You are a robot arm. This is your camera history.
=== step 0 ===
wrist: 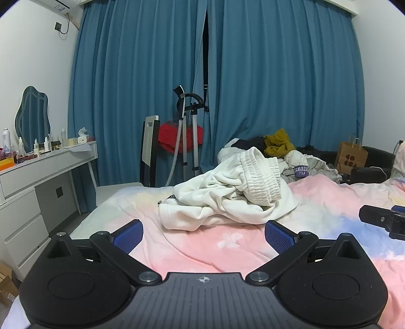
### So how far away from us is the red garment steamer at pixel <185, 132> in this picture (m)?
1.53m

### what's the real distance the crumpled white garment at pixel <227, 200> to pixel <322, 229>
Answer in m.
0.28m

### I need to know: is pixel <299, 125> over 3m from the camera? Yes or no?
no

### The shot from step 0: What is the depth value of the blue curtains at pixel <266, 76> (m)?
1.48m

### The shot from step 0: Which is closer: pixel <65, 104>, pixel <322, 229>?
pixel <322, 229>

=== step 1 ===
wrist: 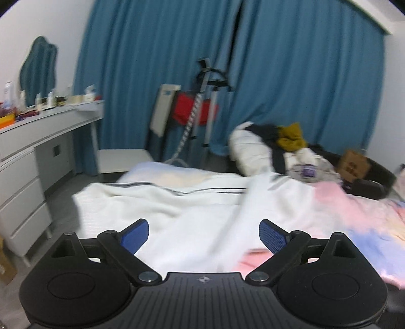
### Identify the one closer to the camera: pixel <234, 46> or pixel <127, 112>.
pixel <234, 46>

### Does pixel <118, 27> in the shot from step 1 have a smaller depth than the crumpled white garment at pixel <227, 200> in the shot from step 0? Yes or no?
no

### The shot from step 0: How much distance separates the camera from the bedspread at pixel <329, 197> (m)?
0.56m

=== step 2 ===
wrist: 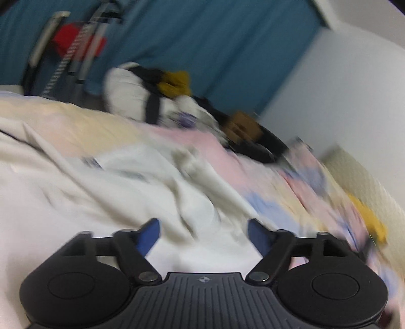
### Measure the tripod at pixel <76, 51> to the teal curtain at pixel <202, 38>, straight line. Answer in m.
0.97m

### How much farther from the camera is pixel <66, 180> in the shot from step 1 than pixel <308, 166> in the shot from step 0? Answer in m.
0.40m

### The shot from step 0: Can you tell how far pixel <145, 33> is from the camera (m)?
1.39m

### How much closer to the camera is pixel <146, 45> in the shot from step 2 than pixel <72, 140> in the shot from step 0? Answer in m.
0.28m

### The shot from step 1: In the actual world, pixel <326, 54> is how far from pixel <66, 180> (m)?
2.86m

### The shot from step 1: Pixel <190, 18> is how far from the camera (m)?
1.21m

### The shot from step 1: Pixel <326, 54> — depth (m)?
1.26m

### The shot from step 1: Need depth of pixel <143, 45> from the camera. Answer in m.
1.30m

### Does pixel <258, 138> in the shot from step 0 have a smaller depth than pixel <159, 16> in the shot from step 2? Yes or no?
no

